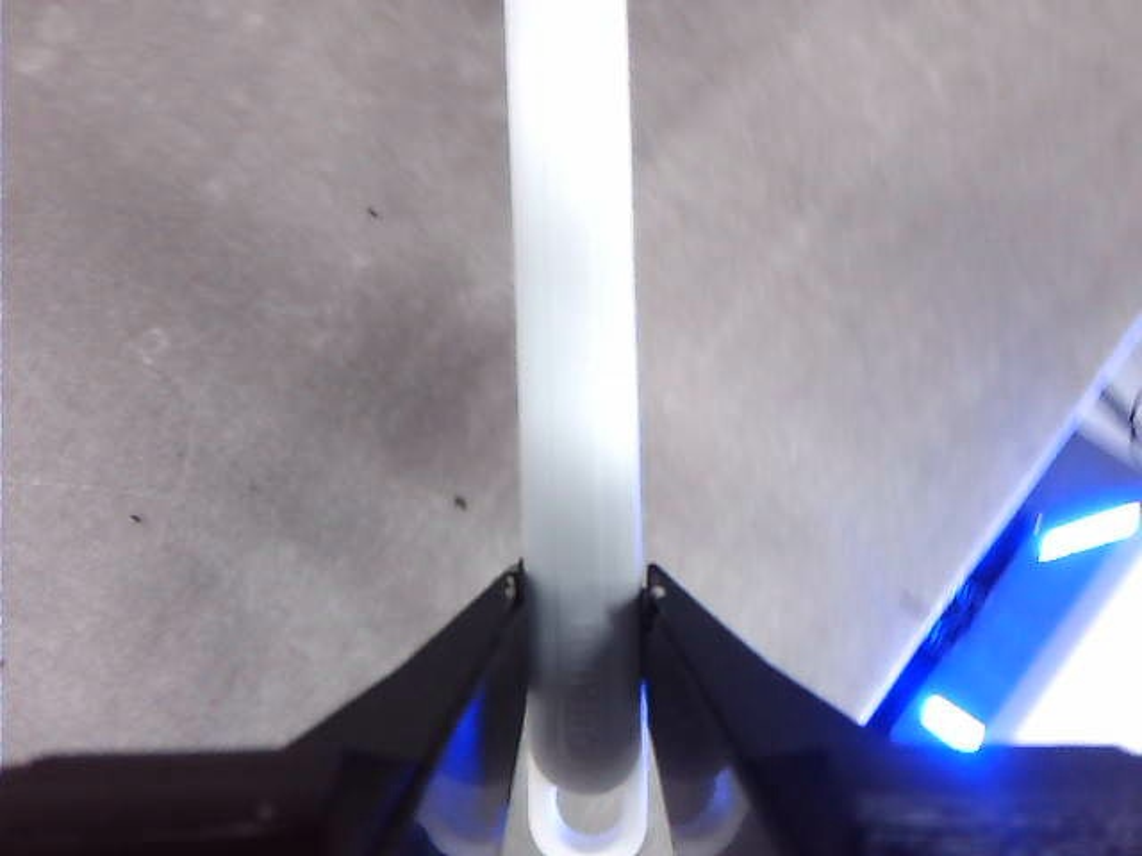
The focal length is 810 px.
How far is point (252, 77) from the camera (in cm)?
33.0
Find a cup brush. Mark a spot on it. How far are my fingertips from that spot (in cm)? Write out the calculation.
Where the fingertips would meet: at (584, 592), depth ≈ 13.3 cm
Cup brush: at (571, 357), depth ≈ 11.1 cm
Forward = object depth - fingertip depth = 11.1 - 13.3 = -2.2 cm
Right of the fingertips ≈ -0.2 cm
Down from the fingertips ≈ -3.7 cm
Distance = sqrt(forward^2 + right^2 + down^2) = sqrt((-2.2)^2 + (-0.2)^2 + (-3.7)^2) = 4.3 cm
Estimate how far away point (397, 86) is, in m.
0.32
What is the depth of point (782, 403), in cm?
28.4
